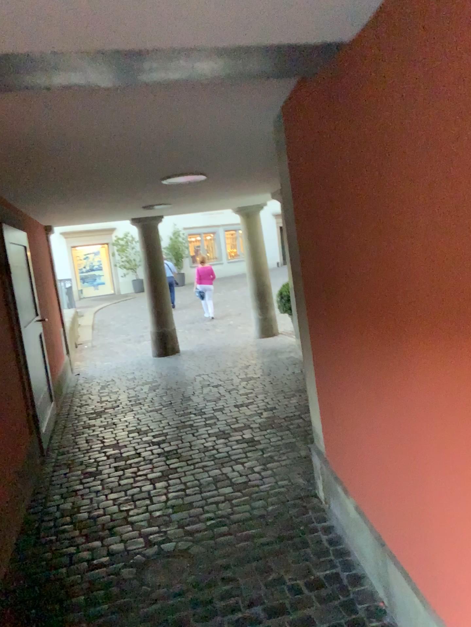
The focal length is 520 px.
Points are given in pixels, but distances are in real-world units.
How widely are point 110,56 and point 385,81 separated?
30.2 inches

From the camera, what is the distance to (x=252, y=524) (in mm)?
2660

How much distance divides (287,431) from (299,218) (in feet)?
6.88

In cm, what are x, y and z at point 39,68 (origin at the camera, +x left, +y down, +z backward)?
(57, -70, -152)

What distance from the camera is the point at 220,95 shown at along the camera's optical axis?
2158mm

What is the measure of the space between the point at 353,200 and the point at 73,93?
1.07 meters

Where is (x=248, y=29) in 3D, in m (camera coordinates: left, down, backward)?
(-0.04, -0.74, -1.39)

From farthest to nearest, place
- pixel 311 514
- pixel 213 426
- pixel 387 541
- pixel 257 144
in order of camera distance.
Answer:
pixel 213 426
pixel 257 144
pixel 311 514
pixel 387 541

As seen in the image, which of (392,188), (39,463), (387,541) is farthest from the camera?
(39,463)

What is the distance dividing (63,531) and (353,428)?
1759mm

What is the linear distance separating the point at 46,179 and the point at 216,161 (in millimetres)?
1207

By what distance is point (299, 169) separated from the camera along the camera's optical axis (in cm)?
228

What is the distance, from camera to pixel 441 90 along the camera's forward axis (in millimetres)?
1090

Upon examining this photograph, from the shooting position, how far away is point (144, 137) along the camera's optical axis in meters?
2.75

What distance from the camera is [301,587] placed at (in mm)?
2125

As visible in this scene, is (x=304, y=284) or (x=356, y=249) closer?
(x=356, y=249)

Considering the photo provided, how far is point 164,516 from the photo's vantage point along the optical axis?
9.37 ft

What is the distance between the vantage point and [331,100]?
5.74 ft

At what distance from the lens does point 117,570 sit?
7.90 ft

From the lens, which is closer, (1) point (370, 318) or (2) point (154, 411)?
(1) point (370, 318)

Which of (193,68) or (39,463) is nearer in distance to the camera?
(193,68)

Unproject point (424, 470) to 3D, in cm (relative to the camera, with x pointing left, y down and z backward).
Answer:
(-54, 46, -147)

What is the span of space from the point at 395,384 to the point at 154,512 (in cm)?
188
